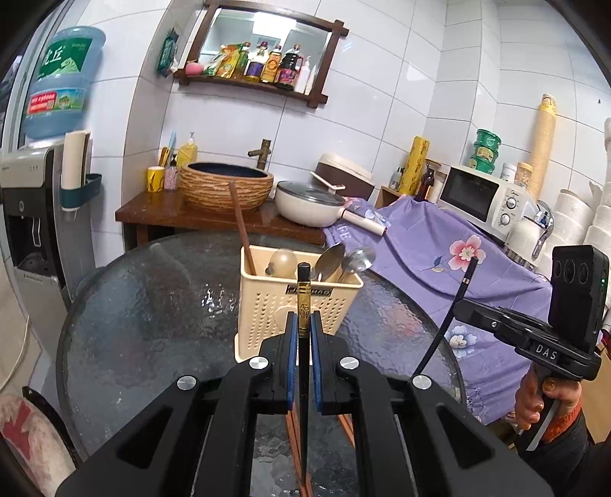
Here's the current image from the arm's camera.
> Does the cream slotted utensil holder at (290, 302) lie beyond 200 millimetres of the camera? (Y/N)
Y
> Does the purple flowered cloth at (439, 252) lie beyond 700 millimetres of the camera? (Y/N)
Y
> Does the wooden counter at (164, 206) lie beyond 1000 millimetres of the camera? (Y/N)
N
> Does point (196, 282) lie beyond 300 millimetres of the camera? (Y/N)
Y
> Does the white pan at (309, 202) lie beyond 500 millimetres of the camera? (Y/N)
Y
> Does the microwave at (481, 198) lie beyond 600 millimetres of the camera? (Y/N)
Y
